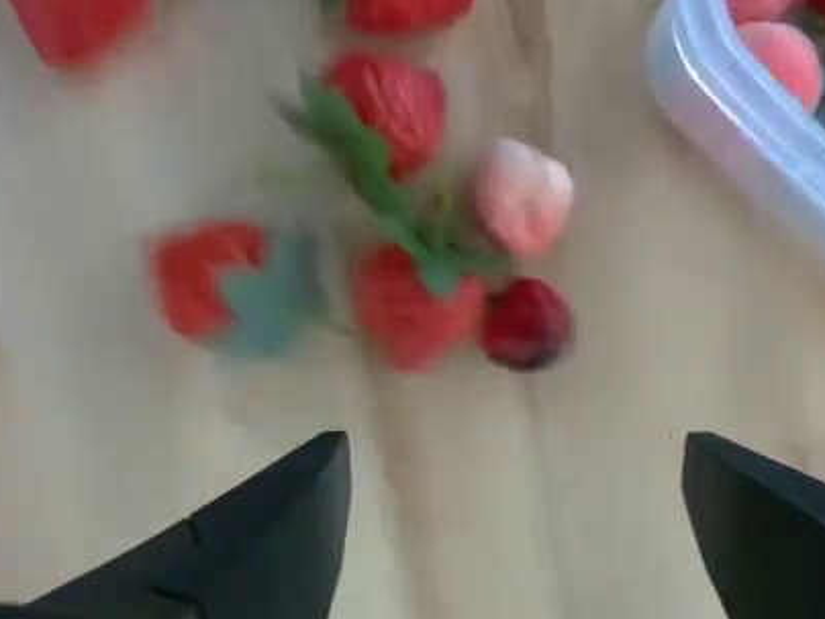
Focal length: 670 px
[request] To get to the dark cherry, must the loose strawberries move right or left in the picture?
[reply] right
[request] is the pale pink berry over 0.05 m off the gripper axis? Return a boolean.
[reply] false
[request] As seen in the frame, should the loose strawberries be carried up or down to reach the pale pink berry?
[reply] up
[request] With a forward move of 0.052 m, do the fingertips end up short of where they'd be level with the dark cherry? Return a boolean.
[reply] true
[request] In the image, does the pale pink berry appear up or down from the dark cherry?
[reply] up
[request] If the gripper were moved 0.1 m forward, would its fingertips pass beyond the loose strawberries? Return a boolean.
[reply] true
